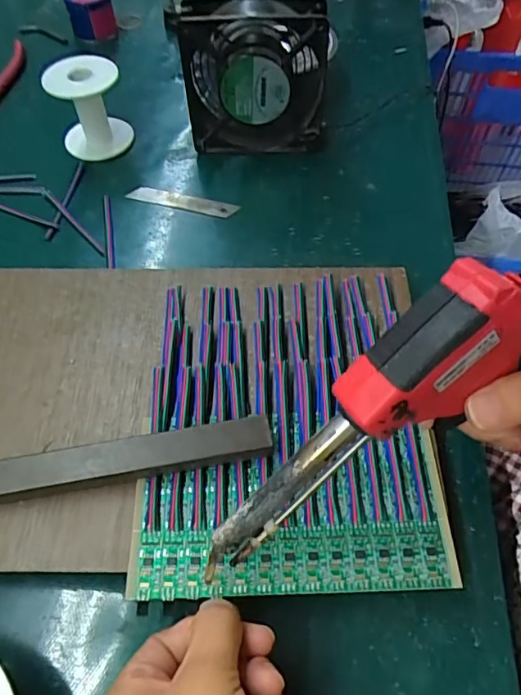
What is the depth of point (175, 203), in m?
0.461
